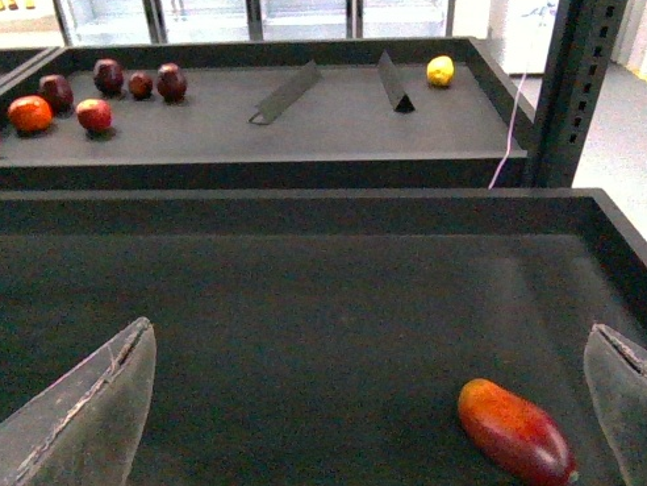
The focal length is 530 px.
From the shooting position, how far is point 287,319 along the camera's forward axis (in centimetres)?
68.4

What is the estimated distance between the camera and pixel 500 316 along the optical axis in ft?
2.230

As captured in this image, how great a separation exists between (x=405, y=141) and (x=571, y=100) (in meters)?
0.405

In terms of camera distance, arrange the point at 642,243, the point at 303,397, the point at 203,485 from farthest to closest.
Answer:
the point at 642,243 → the point at 303,397 → the point at 203,485

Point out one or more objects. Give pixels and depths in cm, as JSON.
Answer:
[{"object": "dark post", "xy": [576, 48], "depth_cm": 69.0}, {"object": "oblong orange-red fruit", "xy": [513, 432], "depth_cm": 48.2}]

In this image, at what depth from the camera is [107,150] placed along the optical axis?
1090mm

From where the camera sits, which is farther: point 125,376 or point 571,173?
point 571,173

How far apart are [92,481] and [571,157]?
0.834 metres

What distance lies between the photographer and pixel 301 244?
0.817 meters

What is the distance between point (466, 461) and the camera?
512 mm

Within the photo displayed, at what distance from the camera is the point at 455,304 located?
0.700 metres

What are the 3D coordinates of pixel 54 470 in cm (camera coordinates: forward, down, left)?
(6.9, 3.0, 3.5)

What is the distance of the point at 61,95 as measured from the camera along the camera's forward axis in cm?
125.6

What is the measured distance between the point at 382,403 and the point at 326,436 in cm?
7.1

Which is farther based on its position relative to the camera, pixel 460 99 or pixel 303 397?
pixel 460 99

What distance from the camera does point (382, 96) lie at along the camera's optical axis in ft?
4.276

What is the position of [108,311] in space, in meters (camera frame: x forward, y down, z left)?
(0.700, 0.091, 0.286)

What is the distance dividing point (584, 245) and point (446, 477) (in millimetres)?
468
